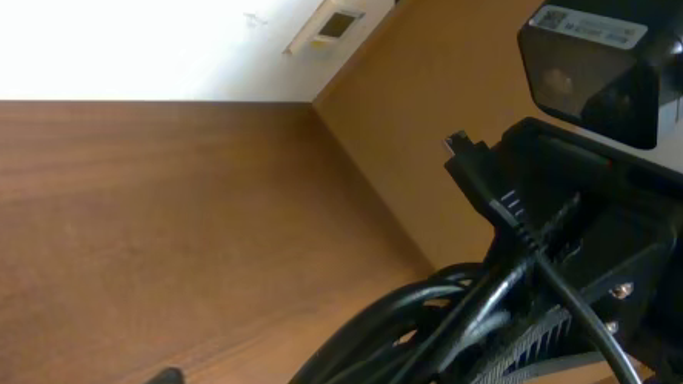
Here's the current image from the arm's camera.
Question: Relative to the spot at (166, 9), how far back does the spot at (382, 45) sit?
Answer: 44.7 cm

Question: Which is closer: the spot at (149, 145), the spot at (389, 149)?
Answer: The spot at (149, 145)

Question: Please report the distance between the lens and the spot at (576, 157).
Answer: 18.5 cm

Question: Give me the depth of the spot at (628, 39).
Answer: 13.6 cm

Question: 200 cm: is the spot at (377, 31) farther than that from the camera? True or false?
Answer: False

